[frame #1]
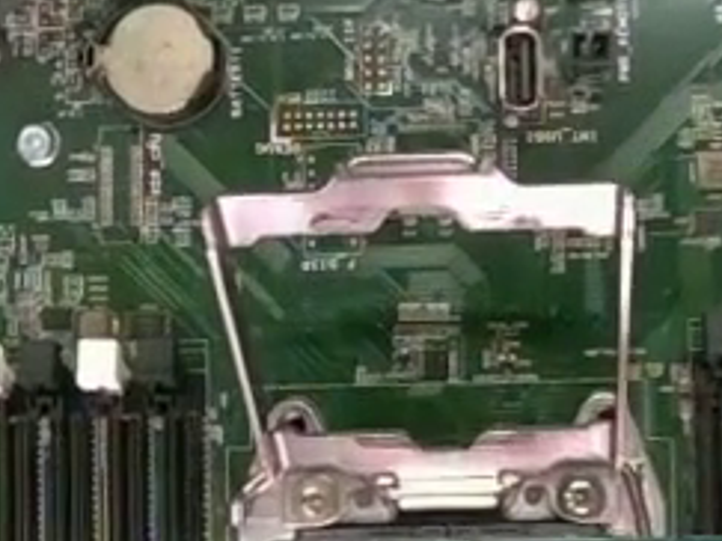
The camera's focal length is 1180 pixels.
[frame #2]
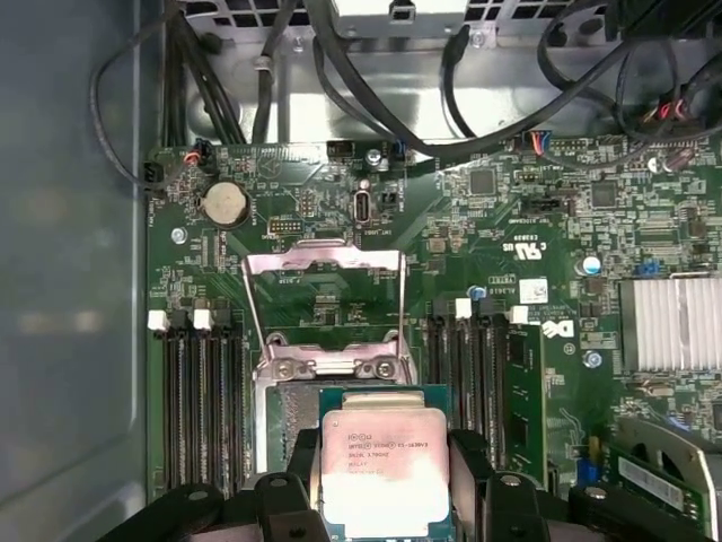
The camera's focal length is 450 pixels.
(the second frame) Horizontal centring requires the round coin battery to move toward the right.
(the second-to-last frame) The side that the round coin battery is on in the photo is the left.
